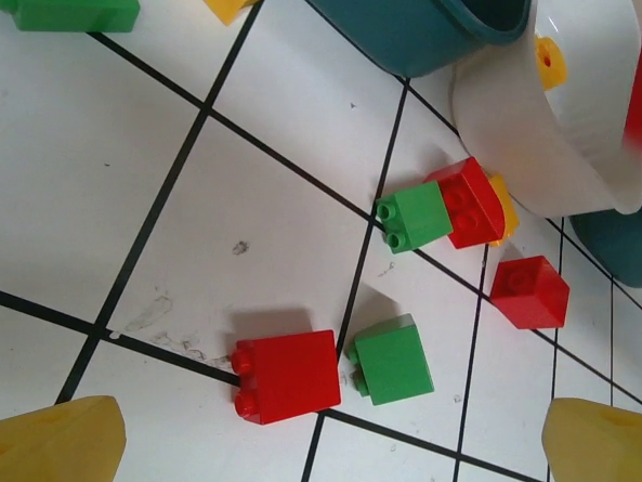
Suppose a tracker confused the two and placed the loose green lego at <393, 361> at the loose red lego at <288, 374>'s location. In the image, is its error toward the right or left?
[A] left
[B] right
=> [A] left
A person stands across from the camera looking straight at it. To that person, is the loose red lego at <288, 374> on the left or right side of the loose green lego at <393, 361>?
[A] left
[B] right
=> [B] right
